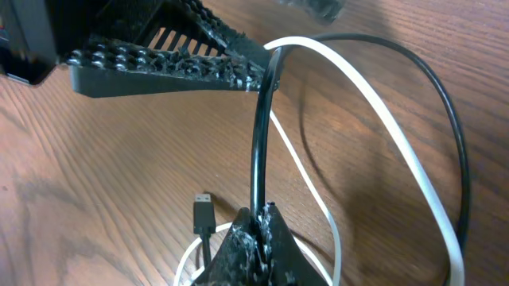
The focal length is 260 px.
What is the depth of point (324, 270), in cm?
16.3
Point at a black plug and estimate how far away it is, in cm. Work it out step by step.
Position in the image: (203, 217)
Endpoints: (193, 230), (215, 230)
Size in the image = 215 − 193 = 22 px
Real size ≈ 1.4 cm
Depth = focal length × real size ÷ size in the image = 260 × 1.4 ÷ 22 = 16.5 cm
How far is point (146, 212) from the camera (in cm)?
21.5
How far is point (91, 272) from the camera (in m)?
0.21
